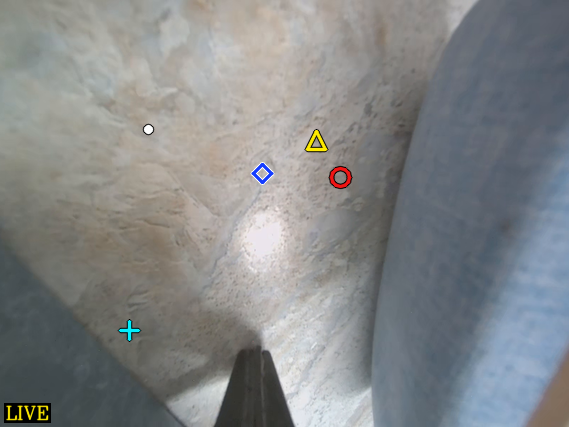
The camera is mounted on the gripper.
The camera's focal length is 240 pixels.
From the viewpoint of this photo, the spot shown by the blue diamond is 70mm away.
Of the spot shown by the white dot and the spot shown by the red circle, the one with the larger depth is the spot shown by the red circle.
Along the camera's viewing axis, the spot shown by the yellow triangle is 74mm out.
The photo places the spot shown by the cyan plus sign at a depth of 66mm.
